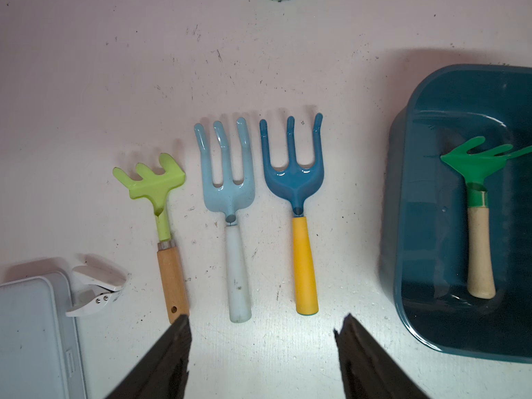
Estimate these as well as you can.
the white case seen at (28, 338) left-right offset from the fingertips = left by 0.264 meters
Euclidean distance to the hand rake seen at (478, 245) from fingertips = 0.277 meters
the lime rake seen at (161, 217) left or right of hand = left
the pale blue fork left/right of gripper = left
forward distance from the jaw tips along the gripper's axis to the lime rake seen at (161, 217) = 0.172 meters
